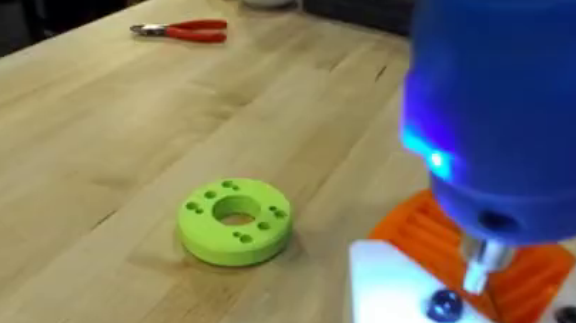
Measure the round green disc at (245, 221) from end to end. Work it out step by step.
Real span ≈ 8.4 cm
Edges: (177, 221), (290, 221)
Span in the image = 290 − 177 = 113 px
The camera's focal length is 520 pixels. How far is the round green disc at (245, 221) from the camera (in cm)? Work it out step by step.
Depth = focal length × real span / span in the image = 520 × 8.4 / 113 = 38.7 cm
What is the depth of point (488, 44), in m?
0.066
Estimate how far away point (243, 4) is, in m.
0.848
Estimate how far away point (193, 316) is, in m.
0.341
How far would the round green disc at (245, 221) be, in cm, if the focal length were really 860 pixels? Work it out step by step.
Depth = focal length × real span / span in the image = 860 × 8.4 / 113 = 63.9 cm
